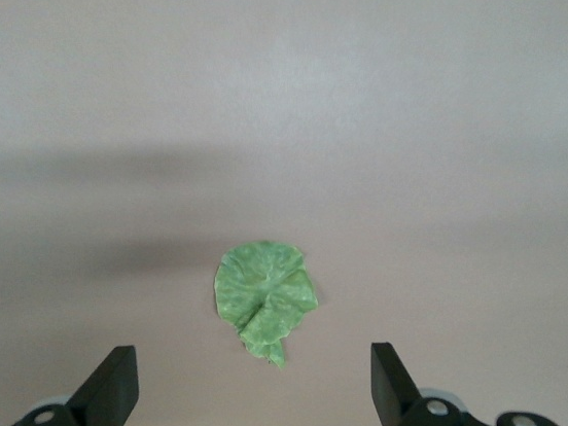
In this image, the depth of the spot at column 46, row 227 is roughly 386mm.
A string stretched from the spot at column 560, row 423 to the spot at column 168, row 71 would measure 627mm.
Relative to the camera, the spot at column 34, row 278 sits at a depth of 395mm.
